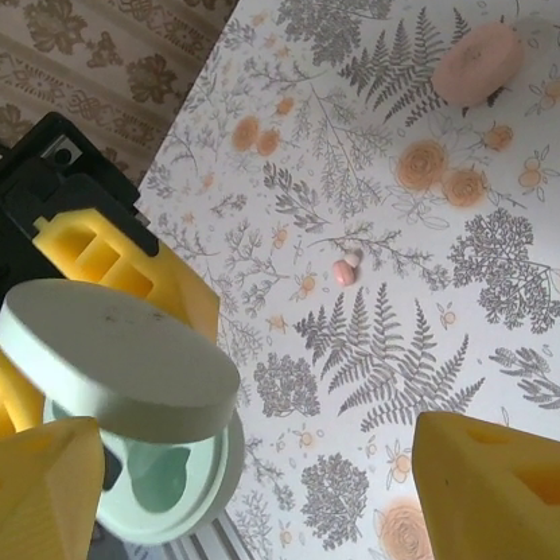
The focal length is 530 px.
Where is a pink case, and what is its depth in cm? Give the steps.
Position in the image: (478, 63)
Edge pixels: (459, 41), (498, 88)
Span in pixels = sqrt((498 - 459)^2 + (88 - 41)^2) = 61 px
Physical span: about 4.3 cm
Distance from the camera = focal length * physical span / span in pixels = 530 * 4.3 / 61 = 37.4 cm
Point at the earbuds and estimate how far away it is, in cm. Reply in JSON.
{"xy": [346, 268], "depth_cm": 40.5}
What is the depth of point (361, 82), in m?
0.457
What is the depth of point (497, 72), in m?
0.346
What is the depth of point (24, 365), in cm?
10.5
